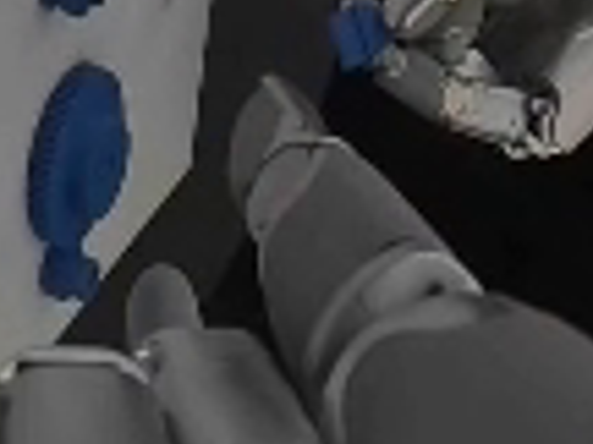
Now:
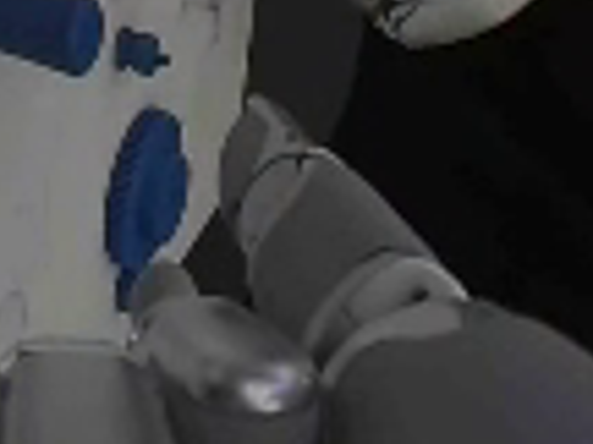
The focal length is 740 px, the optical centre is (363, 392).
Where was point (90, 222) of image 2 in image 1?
[8, 183]
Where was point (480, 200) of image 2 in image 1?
[456, 213]
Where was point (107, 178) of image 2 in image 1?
[30, 136]
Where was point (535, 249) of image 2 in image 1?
[512, 266]
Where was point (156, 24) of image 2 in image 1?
out of view
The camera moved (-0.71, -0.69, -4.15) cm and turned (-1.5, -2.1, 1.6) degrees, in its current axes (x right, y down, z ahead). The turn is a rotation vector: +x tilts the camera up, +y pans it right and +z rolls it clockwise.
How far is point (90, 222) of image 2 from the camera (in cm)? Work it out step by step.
Match in image 1: (8, 183)
Lens distortion: too large to triangulate
Depth by eye ~ 28.5 cm
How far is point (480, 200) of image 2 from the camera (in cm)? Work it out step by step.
Match in image 1: (456, 213)
Lens distortion: too large to triangulate
Depth by eye ~ 102.5 cm
